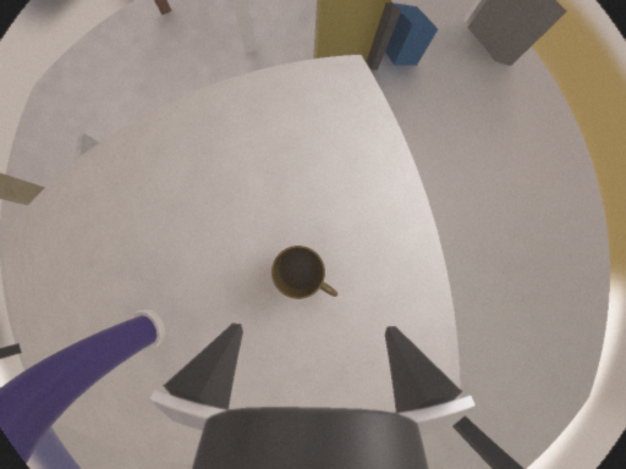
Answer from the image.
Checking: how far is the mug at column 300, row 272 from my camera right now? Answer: Approx. 419 millimetres.
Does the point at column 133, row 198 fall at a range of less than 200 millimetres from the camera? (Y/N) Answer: N.
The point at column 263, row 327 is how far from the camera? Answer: Approx. 411 millimetres.
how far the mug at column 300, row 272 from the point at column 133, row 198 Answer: Approx. 430 millimetres.
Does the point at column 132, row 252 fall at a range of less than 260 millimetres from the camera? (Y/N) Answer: N.
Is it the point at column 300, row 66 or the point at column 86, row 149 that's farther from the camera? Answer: The point at column 86, row 149.
